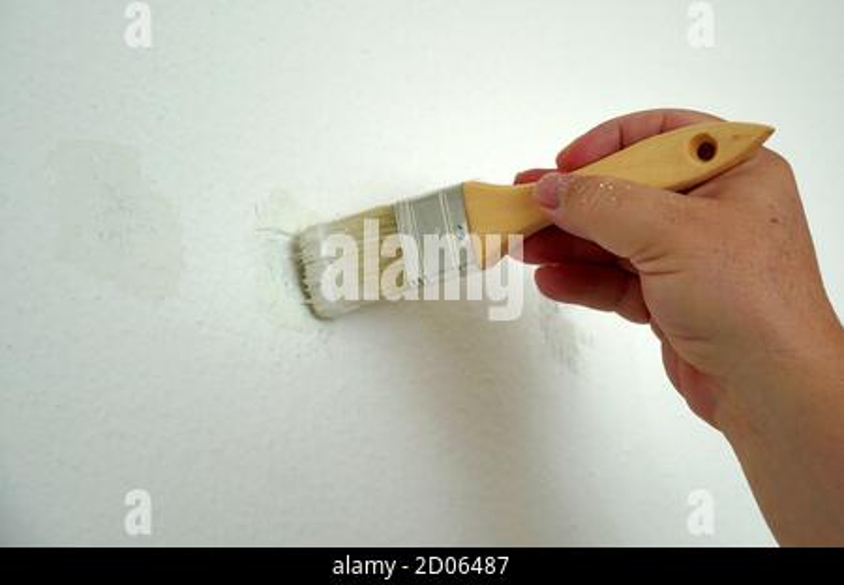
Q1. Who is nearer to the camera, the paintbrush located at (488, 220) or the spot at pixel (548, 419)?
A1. the paintbrush located at (488, 220)

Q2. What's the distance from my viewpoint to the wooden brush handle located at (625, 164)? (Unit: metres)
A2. 0.45m

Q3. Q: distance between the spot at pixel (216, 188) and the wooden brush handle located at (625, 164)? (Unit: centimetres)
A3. 17cm

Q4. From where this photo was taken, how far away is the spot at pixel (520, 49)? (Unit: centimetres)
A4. 58cm

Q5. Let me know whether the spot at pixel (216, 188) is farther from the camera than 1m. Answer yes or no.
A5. no

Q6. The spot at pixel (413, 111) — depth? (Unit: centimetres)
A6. 55cm

